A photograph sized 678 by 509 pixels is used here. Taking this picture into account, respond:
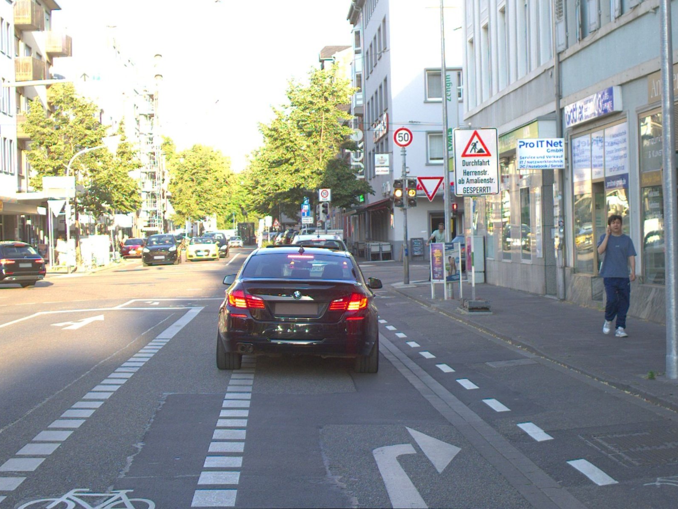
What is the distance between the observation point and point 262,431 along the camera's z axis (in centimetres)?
1193

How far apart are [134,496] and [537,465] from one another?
2.96 m

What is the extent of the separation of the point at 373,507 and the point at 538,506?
3.24ft

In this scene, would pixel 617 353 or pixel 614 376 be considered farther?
pixel 617 353

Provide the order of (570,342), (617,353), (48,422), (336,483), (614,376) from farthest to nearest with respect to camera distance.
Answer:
(570,342), (617,353), (614,376), (48,422), (336,483)

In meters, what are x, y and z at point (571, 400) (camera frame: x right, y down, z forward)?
(2.18, 1.36, 13.65)

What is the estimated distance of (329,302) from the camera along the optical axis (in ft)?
51.8

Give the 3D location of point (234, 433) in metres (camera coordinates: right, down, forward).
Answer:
(-0.86, 1.45, 11.91)

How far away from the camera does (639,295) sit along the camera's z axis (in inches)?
786

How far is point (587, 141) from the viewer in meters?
28.5

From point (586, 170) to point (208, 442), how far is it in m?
18.6

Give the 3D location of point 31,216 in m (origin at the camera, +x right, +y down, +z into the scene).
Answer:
(-15.01, -1.86, 70.86)

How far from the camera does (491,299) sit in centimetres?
3266

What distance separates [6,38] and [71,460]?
65252 millimetres

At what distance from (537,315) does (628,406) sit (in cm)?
1337

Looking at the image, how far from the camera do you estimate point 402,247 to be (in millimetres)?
73149

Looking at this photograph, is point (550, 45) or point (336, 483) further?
point (550, 45)

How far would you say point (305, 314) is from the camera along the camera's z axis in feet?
51.8

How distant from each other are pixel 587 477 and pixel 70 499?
3315 mm

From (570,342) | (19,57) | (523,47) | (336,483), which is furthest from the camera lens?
(19,57)

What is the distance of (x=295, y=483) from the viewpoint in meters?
9.34

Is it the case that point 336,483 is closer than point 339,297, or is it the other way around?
point 336,483

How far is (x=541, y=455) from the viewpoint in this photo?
1076cm
